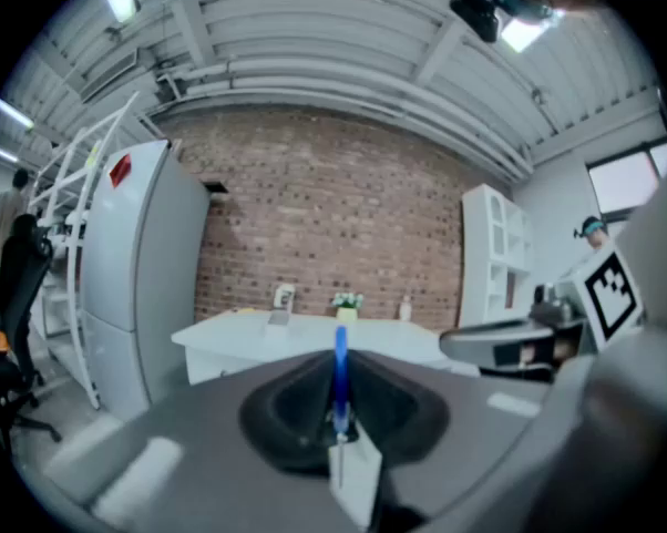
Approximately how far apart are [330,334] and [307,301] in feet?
1.260

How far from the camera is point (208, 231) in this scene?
1.004 meters

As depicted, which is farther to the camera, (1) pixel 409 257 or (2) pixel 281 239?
(1) pixel 409 257

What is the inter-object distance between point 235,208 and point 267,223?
0.264 meters

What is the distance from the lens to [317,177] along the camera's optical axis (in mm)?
1141

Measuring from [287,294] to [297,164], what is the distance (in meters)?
0.940

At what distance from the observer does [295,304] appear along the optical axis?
1074 millimetres

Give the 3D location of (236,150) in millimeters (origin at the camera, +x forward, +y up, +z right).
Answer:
(1053, 914, -763)

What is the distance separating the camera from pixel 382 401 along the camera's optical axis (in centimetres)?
6.0

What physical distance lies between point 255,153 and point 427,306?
5.965 feet

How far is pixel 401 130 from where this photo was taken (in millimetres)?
1309

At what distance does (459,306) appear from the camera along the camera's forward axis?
4.253 ft

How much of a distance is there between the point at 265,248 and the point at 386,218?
0.897 meters

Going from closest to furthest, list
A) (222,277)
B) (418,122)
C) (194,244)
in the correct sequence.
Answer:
(194,244), (222,277), (418,122)

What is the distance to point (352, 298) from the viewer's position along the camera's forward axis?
40.14 inches

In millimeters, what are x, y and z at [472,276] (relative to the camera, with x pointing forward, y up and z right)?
(1164, -84, 1171)

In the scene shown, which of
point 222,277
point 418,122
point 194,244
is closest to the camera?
point 194,244

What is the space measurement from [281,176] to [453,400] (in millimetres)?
1335

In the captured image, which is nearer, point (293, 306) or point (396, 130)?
point (293, 306)

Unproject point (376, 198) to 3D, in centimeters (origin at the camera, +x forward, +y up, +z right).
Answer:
(120.5, 51.9, 32.5)

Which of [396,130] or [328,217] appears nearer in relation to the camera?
[328,217]

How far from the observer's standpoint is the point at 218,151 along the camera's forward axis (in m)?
1.029

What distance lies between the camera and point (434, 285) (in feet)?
4.116
